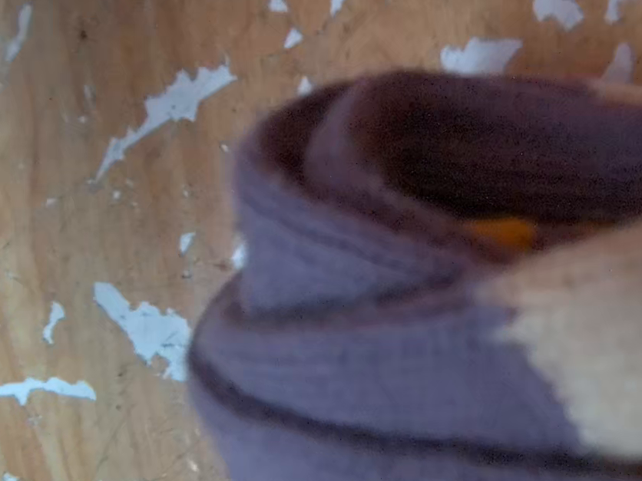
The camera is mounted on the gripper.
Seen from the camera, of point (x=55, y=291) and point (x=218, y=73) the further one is point (x=55, y=291).
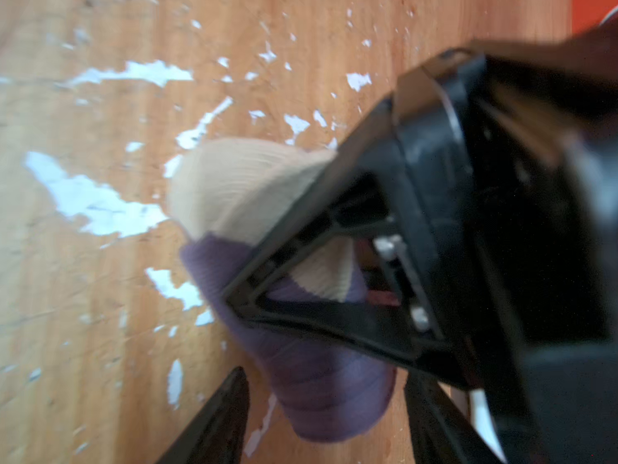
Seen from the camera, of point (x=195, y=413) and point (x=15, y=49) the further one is point (x=195, y=413).
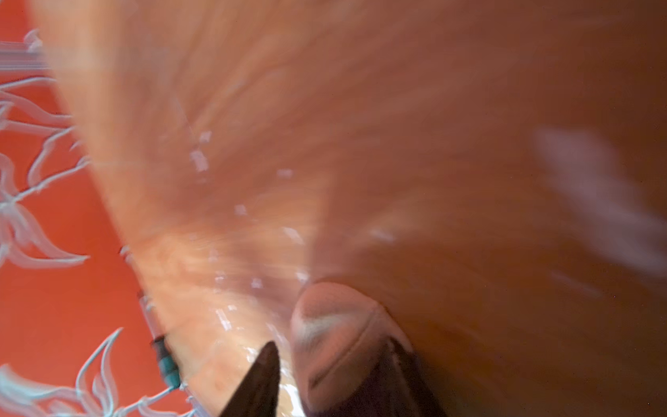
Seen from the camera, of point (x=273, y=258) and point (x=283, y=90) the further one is point (x=273, y=258).
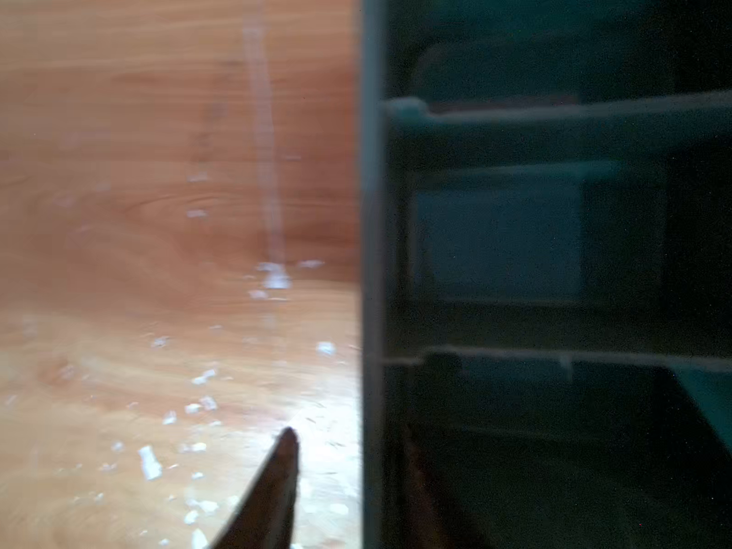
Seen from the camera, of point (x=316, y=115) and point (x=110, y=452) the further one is point (x=110, y=452).
